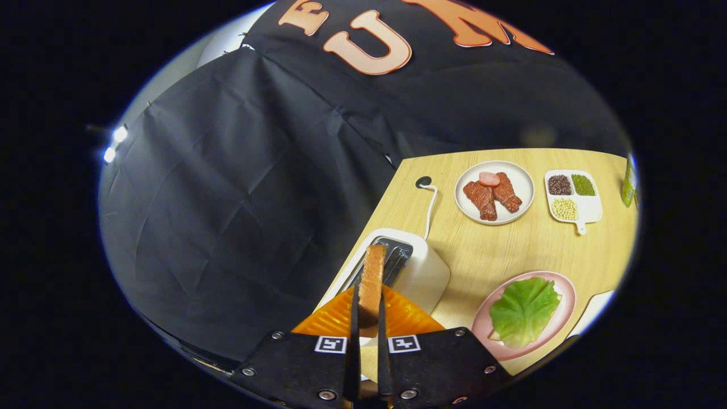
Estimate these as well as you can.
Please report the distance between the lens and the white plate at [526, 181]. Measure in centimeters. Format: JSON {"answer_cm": 32.7}
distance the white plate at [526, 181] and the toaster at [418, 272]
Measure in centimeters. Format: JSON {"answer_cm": 37.5}
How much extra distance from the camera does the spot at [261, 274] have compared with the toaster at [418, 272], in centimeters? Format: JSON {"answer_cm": 50.9}
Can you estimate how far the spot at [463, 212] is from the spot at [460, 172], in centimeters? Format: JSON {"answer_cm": 19.0}
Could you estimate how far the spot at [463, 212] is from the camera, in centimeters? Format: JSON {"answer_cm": 39.9}
